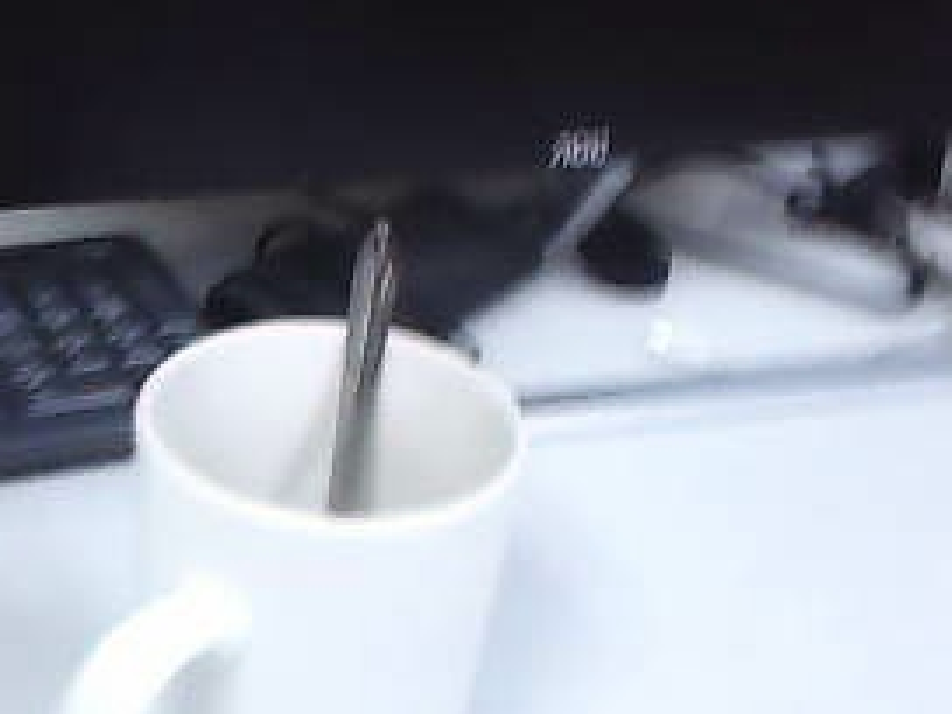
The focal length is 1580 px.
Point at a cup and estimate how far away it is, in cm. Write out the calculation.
Location: (295, 666)
Edge pixels: (151, 586), (473, 669)
Apparent size = sqrt((473 - 151)^2 + (669 - 586)^2) = 333 px
True size: about 7.2 cm
Depth = focal length * true size / apparent size = 1580 * 7.2 / 333 = 34.2 cm
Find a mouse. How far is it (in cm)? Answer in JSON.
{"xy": [624, 246], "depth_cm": 70.1}
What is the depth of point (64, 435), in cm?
51.4
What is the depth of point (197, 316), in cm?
59.4
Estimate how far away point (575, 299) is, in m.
0.68
